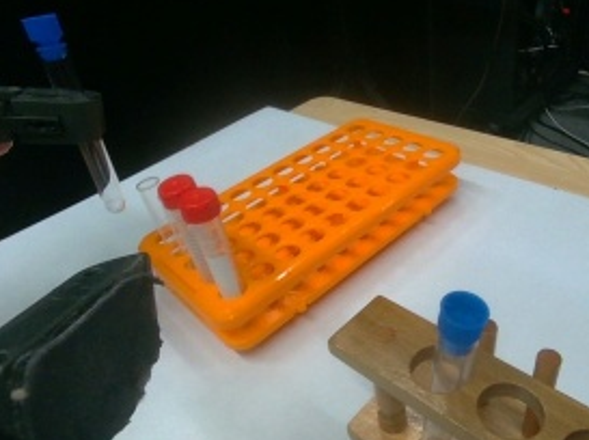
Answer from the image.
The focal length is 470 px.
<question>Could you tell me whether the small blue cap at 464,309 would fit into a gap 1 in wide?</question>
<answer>Yep</answer>
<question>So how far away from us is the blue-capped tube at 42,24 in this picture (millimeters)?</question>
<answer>~236 mm</answer>
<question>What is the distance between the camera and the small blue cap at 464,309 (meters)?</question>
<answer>~0.157 m</answer>
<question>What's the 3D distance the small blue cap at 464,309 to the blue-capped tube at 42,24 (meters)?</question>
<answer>~0.247 m</answer>
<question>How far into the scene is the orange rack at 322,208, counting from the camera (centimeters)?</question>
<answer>~34.8 cm</answer>
